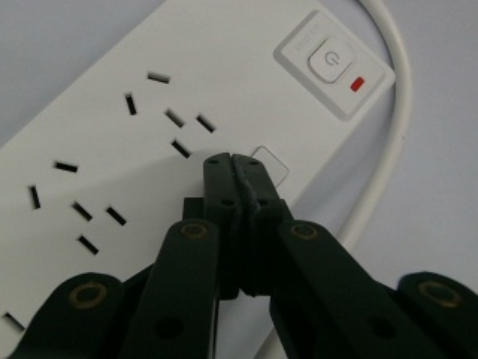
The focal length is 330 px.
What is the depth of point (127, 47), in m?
0.116
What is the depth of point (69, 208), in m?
0.106
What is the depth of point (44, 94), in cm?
13.4
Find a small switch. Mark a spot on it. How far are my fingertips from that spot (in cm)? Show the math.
Where the fingertips would meet: at (236, 201), depth ≈ 11.4 cm
Small switch: at (330, 60), depth ≈ 12.3 cm
Ahead = object depth − fingertip depth = 12.3 − 11.4 = 0.9 cm
Right of the fingertips ≈ 3.7 cm
Down from the fingertips ≈ -5.3 cm
Straight-line distance = √(ahead² + right² + down²) = √(0.9² + 3.7² + (-5.3)²) = 6.5 cm
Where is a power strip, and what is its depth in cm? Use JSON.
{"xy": [247, 78], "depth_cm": 12.0}
